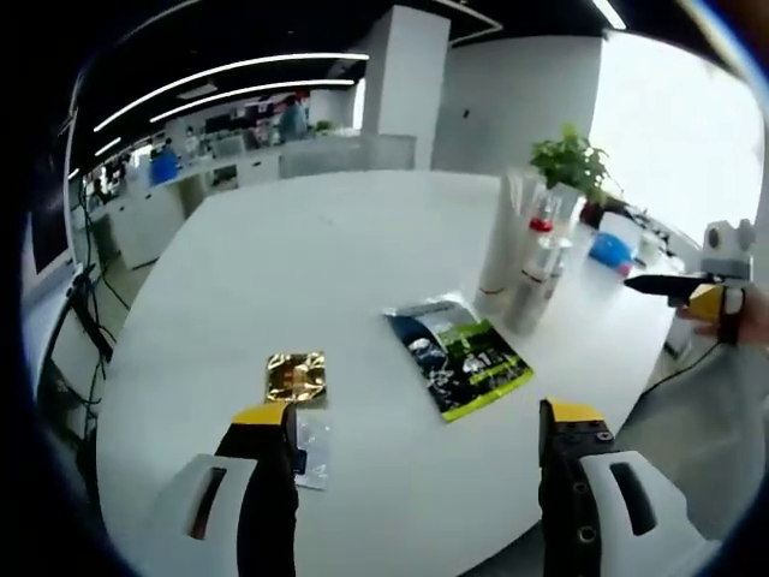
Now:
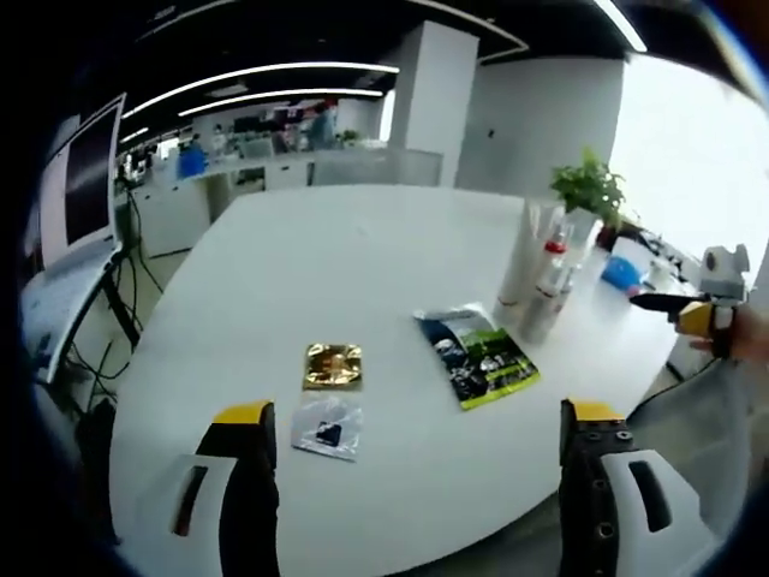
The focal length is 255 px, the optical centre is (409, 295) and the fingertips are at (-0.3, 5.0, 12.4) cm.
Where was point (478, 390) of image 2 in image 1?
[462, 396]
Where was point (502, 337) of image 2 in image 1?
[487, 330]
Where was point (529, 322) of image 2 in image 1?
[516, 311]
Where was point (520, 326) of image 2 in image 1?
[507, 315]
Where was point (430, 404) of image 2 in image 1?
[407, 416]
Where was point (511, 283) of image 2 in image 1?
[493, 268]
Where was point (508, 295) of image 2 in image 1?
[491, 282]
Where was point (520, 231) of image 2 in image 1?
[500, 209]
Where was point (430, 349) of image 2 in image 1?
[404, 351]
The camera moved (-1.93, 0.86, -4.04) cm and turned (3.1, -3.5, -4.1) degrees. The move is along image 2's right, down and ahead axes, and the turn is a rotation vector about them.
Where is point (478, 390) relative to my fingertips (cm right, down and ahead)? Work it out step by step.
Match in image 1: (462, 396)
Lens distortion: small
Corrected for the turn = (462, 396) rotated by (-3.1, 3.5, 4.1) degrees = (472, 418)
Shift in y = 418 - 390 = 28 px
Pixels from centre = 418 - 295 = 123 px
Depth = (focal length × move down - pixels from centre × move ahead) / shift = (255 × 0.86 - 123 × (-4.04)) / 28 = (219.3 - (-496.92)) / 28 = 716.22 / 28 = 25.6 cm
Right of the camera ≈ 7.5 cm
Down from the camera ≈ 10.2 cm
From the fingertips = (right, down, depth) - fingertips = (7.5, 10.2, 25.6) - (-0.3, 5.0, 12.4) = (7.8, 5.2, 13.2) cm
Between the fingers? no
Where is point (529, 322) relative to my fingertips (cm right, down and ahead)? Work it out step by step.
Match in image 1: (516, 311)
Lens distortion: too large to triangulate
Estimated depth ≈ 32.0 cm
Right of the camera ≈ 16.4 cm
Down from the camera ≈ 3.7 cm
From the fingertips = (right, down, depth) - fingertips = (16.4, 3.7, 32.0) - (-0.3, 5.0, 12.4) = (16.7, -1.3, 19.6) cm
Between the fingers? no
